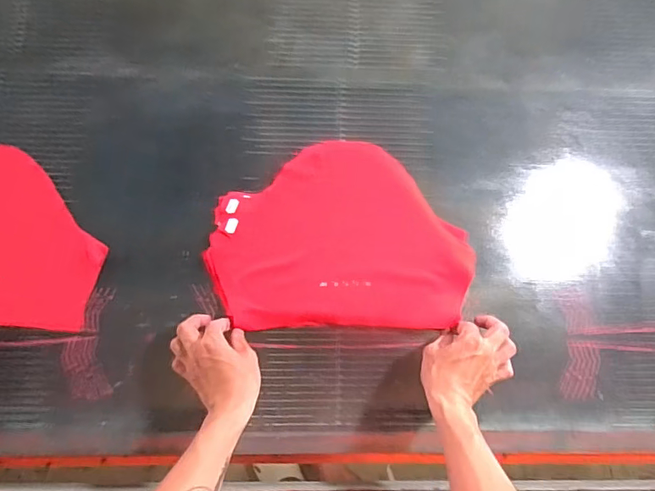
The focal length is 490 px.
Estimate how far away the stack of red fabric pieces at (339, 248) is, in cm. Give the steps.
Edge pixels: (203, 257), (475, 257)
Real span ≈ 37.2 cm
Apparent span = 475 - 203 = 272 px
Depth = focal length × real span / apparent span = 490 × 37.2 / 272 = 67.0 cm
